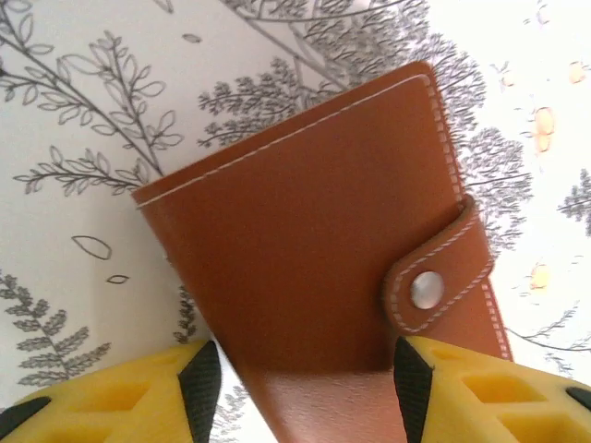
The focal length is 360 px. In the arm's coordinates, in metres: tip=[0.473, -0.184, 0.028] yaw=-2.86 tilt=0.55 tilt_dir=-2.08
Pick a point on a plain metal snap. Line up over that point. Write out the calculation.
Plain metal snap: at (425, 289)
Going straight down, the gripper lands at: (305, 353)
Gap right in the image ~ 0.027 m
Gap up in the image ~ 0.017 m
Image right, in the arm's axes = (cos(yaw), sin(yaw)) = (cos(-2.86), sin(-2.86)) = (-0.961, -0.278)
Image up, in the arm's axes = (-sin(yaw), cos(yaw)) = (0.278, -0.961)
Move = gap right * image right + gap up * image up = 0.027 * (-0.961, -0.278) + 0.017 * (0.278, -0.961) = (-0.021, -0.024) m
Target = tip + move = (0.473, -0.184) + (-0.021, -0.024) = (0.452, -0.208) m
Distance to move = sqrt((-0.021)**2 + (-0.024)**2) = 0.032 m
Lined up before moving (within 0.02 m)? 0.032 >= 0.02, so no
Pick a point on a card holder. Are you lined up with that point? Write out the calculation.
Card holder: at (305, 258)
Going straight down, the gripper lands at: (305, 353)
Gap right in the image ~ -0.004 m
Gap up in the image ~ 0.027 m
Image right, in the arm's axes = (cos(yaw), sin(yaw)) = (cos(-2.86), sin(-2.86)) = (-0.961, -0.278)
Image up, in the arm's axes = (-sin(yaw), cos(yaw)) = (0.278, -0.961)
Move = gap right * image right + gap up * image up = -0.004 * (-0.961, -0.278) + 0.027 * (0.278, -0.961) = (0.011, -0.025) m
Target = tip + move = (0.473, -0.184) + (0.011, -0.025) = (0.484, -0.209) m
Distance to move = sqrt(0.011**2 + (-0.025)**2) = 0.027 m
Lined up (within 0.02 m)? 0.027 >= 0.02, so no
